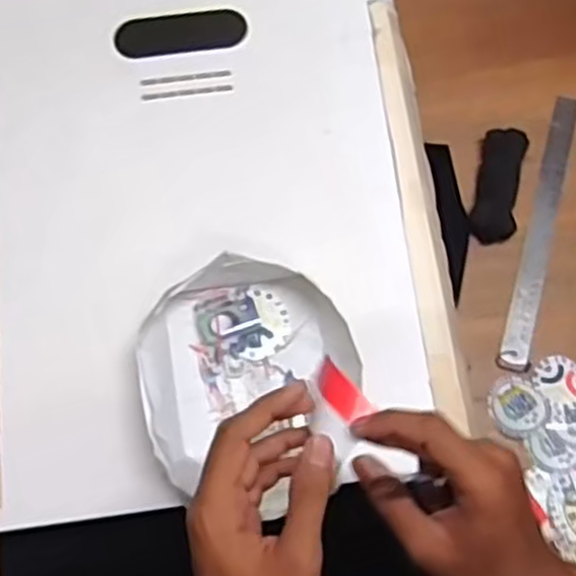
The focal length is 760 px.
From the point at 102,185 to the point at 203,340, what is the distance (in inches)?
6.91

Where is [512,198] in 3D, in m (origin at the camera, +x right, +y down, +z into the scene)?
(0.244, -0.097, 0.817)

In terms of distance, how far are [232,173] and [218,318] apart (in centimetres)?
14.8

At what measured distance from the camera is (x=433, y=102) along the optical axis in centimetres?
87.5

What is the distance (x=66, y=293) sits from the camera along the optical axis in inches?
25.51

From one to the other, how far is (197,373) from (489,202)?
1.312 feet

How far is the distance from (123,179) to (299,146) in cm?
15.9

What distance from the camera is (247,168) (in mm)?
685

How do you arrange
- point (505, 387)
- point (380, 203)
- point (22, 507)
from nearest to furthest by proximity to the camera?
point (22, 507), point (380, 203), point (505, 387)

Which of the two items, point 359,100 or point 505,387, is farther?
point 505,387

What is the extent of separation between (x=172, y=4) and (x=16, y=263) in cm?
28.5

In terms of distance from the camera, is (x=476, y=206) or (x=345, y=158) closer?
(x=345, y=158)

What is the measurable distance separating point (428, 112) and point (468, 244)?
16.8 centimetres

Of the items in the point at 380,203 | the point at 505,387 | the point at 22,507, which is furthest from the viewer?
the point at 505,387

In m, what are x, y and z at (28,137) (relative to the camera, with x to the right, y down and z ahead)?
(-0.229, -0.133, 0.680)

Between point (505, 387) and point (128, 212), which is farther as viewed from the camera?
point (505, 387)

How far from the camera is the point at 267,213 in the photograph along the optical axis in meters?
0.68

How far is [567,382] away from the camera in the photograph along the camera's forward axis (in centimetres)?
77.4

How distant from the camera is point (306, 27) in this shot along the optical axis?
0.70 m

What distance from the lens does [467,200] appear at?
844mm

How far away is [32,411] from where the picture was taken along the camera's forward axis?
61.4 centimetres

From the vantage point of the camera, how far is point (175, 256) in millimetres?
668

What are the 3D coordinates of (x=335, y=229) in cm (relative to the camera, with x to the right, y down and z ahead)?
(4.2, -5.2, 66.3)
